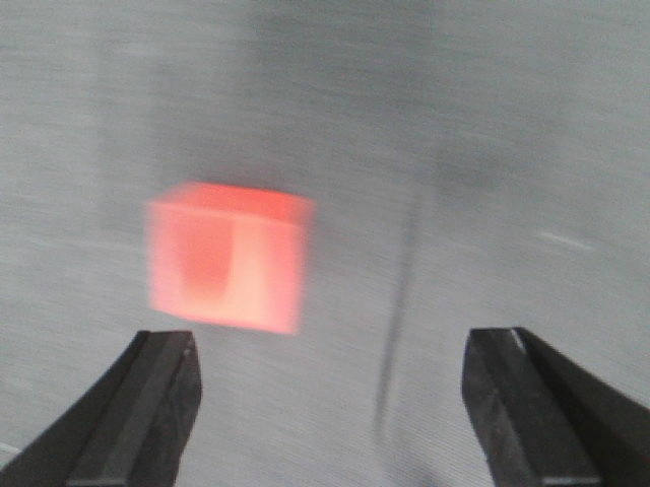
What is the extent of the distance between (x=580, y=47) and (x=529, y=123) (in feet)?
0.08

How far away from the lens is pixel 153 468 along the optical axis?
8.2cm

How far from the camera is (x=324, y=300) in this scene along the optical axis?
0.17 m

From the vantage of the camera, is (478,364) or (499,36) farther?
(499,36)

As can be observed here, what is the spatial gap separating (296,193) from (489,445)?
96 mm

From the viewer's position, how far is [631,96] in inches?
5.86

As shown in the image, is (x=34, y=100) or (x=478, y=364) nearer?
(x=478, y=364)

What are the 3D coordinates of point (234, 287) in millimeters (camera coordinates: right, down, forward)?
(-26, 18, 147)

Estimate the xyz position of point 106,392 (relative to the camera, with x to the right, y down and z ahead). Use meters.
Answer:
(-0.038, 0.029, 0.088)

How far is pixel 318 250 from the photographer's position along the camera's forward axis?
170 mm

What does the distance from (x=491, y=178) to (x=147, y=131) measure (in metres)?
0.11

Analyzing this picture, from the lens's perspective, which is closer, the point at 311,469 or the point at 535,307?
the point at 535,307

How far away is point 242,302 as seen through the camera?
148 mm

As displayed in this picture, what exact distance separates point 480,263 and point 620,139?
55 millimetres

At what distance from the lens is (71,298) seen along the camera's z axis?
184 millimetres

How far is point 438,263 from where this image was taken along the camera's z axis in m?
0.17

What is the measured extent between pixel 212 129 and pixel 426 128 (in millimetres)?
68

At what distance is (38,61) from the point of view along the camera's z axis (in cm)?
16.3

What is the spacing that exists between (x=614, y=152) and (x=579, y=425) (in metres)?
0.10

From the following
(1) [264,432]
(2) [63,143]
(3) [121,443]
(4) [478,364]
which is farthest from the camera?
(1) [264,432]

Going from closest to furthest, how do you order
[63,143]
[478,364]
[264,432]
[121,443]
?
[121,443] → [478,364] → [63,143] → [264,432]

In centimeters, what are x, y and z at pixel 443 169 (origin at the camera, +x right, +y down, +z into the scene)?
(3.8, -1.8, 15.9)

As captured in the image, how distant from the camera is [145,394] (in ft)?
0.29
